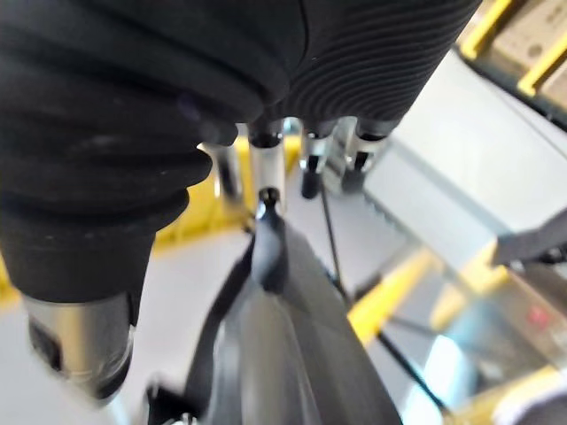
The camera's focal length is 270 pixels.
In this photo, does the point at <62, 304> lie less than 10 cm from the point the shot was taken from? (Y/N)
Y
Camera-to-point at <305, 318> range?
7.7 cm
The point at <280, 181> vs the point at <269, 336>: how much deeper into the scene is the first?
3.7 cm
